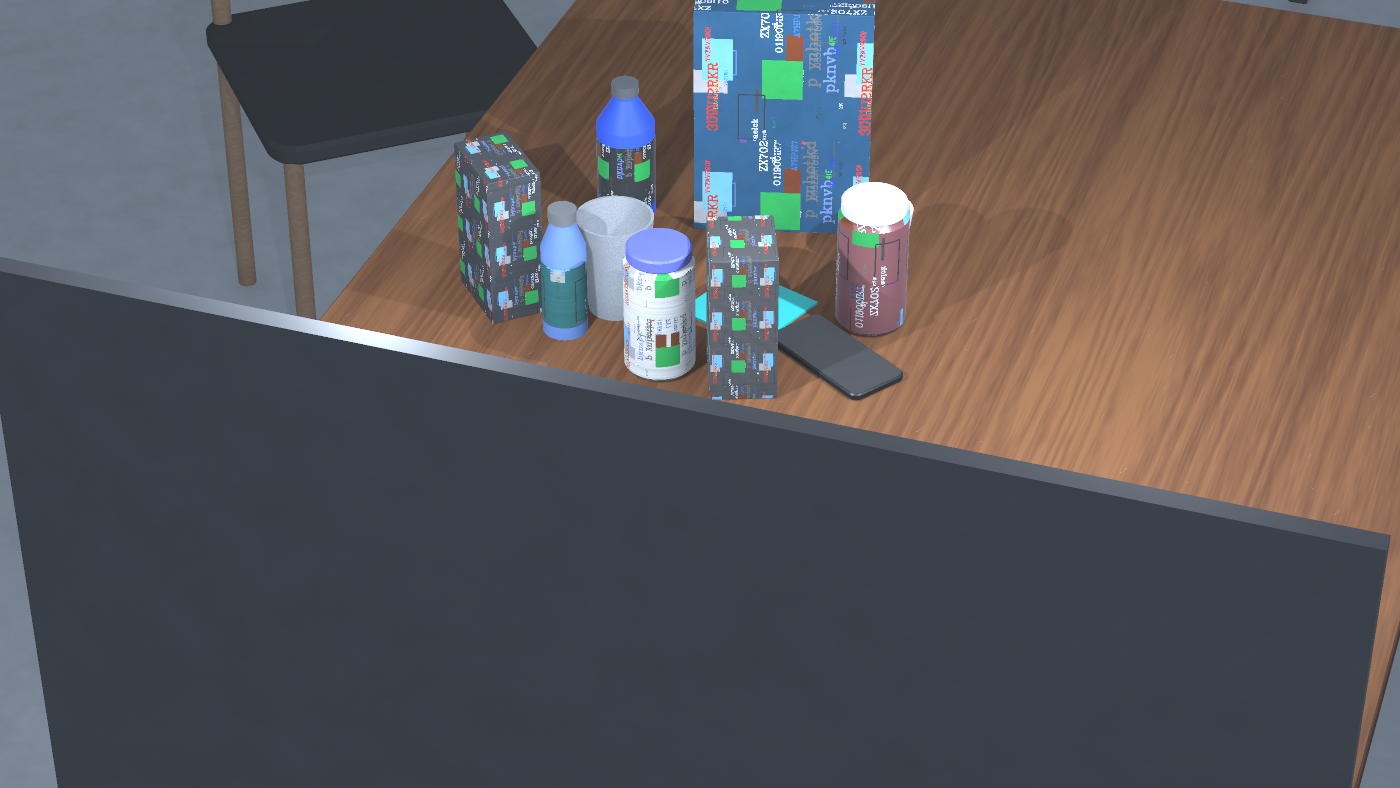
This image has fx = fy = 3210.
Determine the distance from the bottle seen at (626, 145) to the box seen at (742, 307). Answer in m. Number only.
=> 0.36
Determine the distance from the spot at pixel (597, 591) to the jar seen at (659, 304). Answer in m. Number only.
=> 0.63
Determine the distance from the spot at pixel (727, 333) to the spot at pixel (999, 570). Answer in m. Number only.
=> 0.77
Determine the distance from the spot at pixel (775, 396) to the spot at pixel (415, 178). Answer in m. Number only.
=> 2.08
